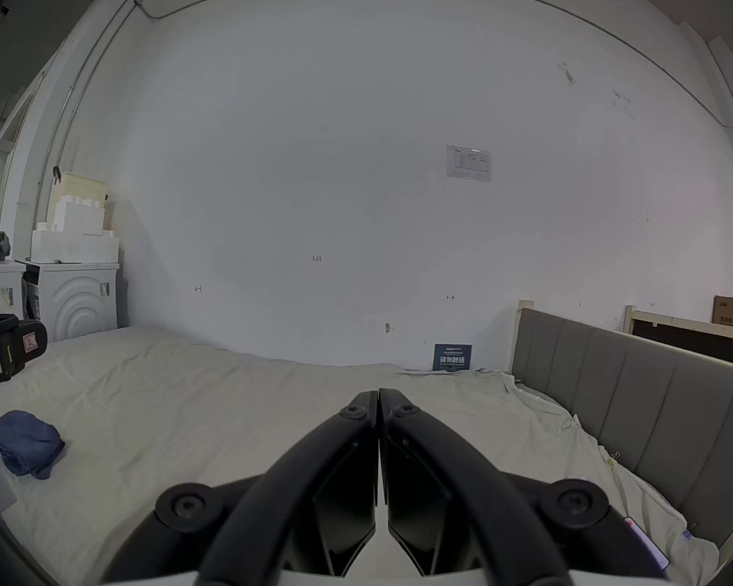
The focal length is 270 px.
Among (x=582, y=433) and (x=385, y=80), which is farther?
(x=385, y=80)

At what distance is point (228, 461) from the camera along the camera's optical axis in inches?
18.33

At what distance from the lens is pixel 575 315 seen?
3.728ft

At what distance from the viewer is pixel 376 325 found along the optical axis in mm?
1205

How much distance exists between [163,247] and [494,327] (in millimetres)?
1788

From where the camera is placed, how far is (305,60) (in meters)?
1.109

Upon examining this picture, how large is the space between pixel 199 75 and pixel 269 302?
5.072 ft

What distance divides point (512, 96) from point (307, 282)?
4.762 feet

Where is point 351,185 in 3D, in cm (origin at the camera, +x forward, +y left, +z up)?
(116.2, 7.1, 48.1)

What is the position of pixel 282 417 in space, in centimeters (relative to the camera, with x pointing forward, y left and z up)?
(68.7, 23.4, -34.4)

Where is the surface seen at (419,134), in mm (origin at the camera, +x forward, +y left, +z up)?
(1119, -241, 741)

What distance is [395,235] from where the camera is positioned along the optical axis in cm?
116.9

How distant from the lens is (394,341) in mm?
1205

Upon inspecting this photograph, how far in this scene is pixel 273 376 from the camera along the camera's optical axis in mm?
961

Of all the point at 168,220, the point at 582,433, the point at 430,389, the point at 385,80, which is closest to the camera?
the point at 582,433

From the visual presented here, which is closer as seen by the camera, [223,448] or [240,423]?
[223,448]

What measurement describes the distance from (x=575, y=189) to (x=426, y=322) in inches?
42.13

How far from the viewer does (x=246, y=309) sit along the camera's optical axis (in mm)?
1236

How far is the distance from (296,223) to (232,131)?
66.8cm

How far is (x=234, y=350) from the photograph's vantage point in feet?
4.111

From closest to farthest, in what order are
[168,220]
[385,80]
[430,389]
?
[430,389] < [385,80] < [168,220]

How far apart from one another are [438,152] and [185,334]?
1.590 metres
